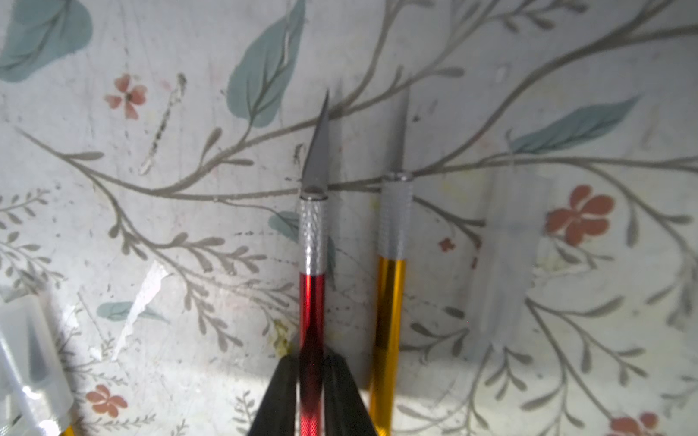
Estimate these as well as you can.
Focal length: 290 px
the surface at (642, 258)–the surface at (114, 187) distance ... 149mm
viewer distance to the surface at (642, 258) ... 89mm
spatial distance the surface at (161, 324) to the surface at (91, 205) ... 41mm
the surface at (158, 208) depth (from camera) ... 79mm
